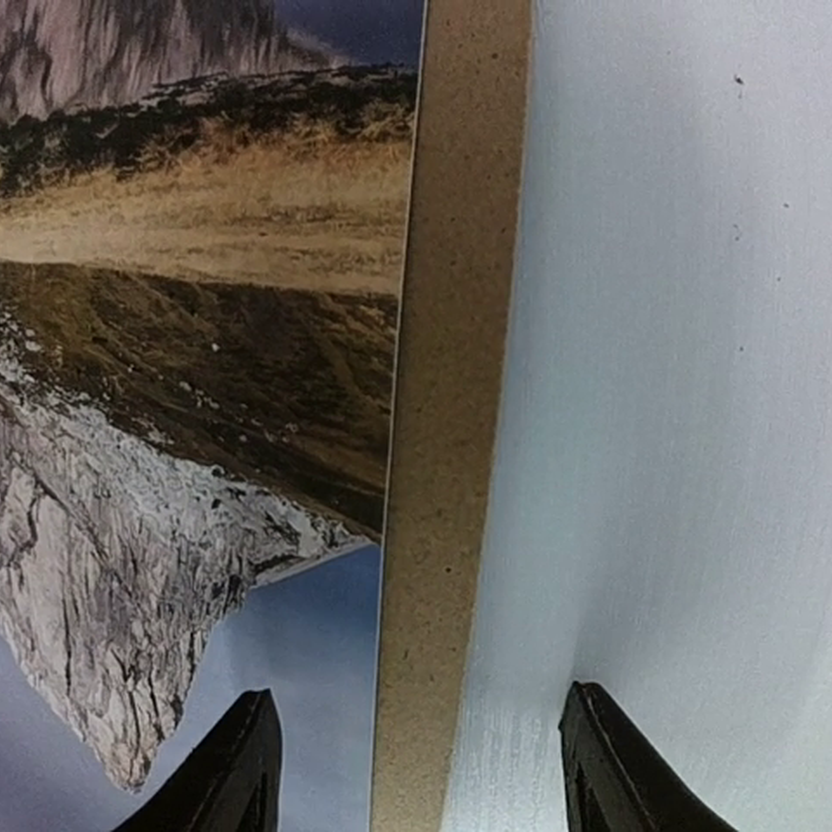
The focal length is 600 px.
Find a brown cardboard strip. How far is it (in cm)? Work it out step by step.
Location: (453, 347)
Edges: (394, 411), (496, 419)
Size in the image = sqrt((496 - 394)^2 + (419 - 411)^2) = 102 px
Real size ≈ 1.5 cm
Depth = focal length * real size / size in the image = 600 * 1.5 / 102 = 8.8 cm
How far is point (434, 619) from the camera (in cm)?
9.1
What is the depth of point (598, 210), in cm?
7.8
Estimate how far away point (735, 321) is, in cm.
7.6
